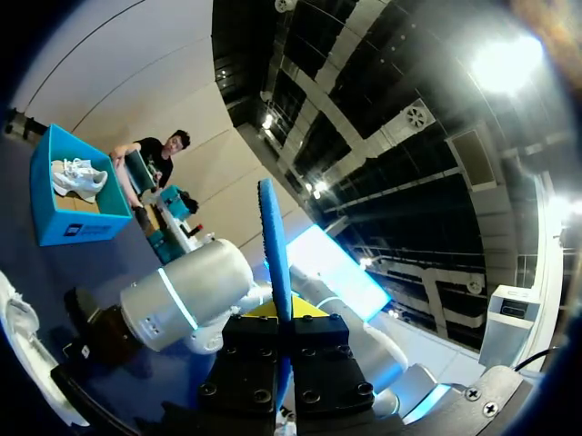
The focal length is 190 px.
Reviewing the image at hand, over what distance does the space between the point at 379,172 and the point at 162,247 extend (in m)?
4.702

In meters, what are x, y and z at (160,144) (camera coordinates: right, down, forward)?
(-1.204, -0.728, 1.402)

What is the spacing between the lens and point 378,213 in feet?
16.682

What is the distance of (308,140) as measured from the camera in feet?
18.366

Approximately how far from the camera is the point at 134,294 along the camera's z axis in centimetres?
16.5

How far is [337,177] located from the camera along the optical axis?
547.3cm

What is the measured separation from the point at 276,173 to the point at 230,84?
12.159 ft

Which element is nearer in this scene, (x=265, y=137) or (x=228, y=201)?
(x=228, y=201)

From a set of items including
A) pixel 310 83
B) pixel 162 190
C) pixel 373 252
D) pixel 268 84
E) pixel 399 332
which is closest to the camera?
pixel 162 190

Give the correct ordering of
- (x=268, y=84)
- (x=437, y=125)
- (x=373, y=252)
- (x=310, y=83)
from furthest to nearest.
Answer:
(x=373, y=252)
(x=268, y=84)
(x=310, y=83)
(x=437, y=125)

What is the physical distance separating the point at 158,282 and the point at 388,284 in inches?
296.43

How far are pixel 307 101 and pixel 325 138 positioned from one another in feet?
3.883

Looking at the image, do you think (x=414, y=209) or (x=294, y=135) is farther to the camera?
(x=294, y=135)

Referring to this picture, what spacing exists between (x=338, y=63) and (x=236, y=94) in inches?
141.78

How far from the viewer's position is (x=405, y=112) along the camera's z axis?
2734mm

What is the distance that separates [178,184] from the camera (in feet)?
6.999

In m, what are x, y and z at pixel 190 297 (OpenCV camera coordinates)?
(-0.118, 0.090, 0.197)

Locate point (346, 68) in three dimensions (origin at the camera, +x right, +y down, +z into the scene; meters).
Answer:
(1.231, -3.287, 2.990)

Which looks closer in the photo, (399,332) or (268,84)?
(399,332)

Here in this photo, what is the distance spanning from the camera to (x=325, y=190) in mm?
6322

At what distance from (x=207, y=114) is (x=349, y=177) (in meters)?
4.325

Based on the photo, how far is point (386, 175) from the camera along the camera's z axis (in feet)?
13.757

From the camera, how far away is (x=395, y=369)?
0.223 metres
